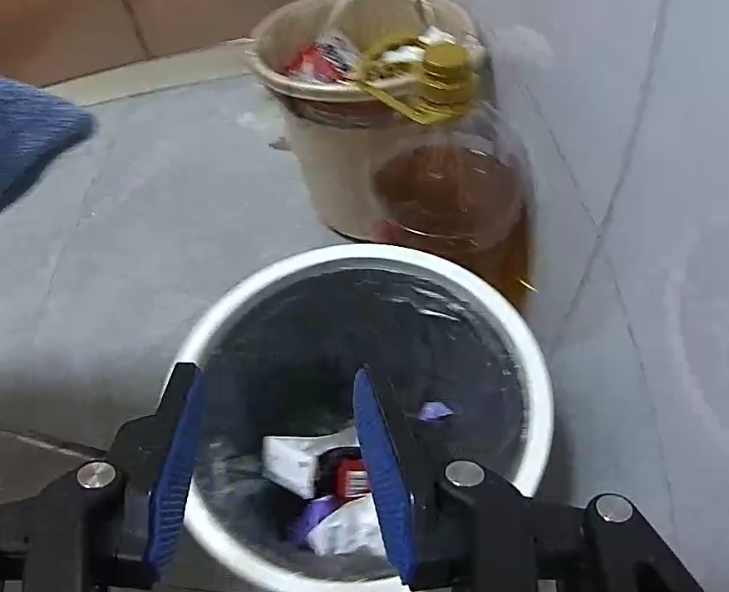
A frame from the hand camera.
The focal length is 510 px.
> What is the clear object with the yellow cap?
A bottle of amber liquid
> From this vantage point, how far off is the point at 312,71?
Approx. 58.9 cm
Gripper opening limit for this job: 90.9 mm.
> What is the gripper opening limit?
90.9 mm
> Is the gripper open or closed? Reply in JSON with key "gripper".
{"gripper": "open"}
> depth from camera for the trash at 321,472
Approx. 38.8 cm
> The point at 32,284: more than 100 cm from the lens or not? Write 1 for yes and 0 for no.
0
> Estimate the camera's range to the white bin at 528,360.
Approx. 31.7 cm
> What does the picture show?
A black gripper with blue pads is held over a white-rimmed, dark-lined bin with some trash in it, with a beige bucket and a clear bottle of amber liquid behind it on a grey floor.
